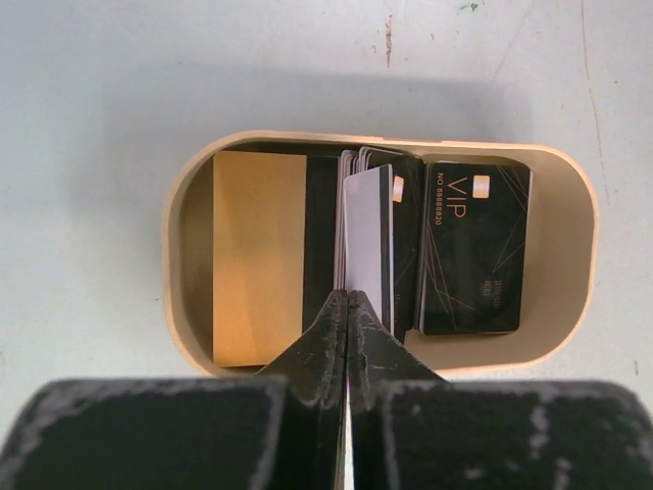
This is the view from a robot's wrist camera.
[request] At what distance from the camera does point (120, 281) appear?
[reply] 20.1cm
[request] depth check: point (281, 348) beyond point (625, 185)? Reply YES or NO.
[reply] NO
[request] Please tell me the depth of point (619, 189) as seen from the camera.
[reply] 24.6cm
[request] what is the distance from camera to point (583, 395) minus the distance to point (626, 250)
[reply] -22.1cm
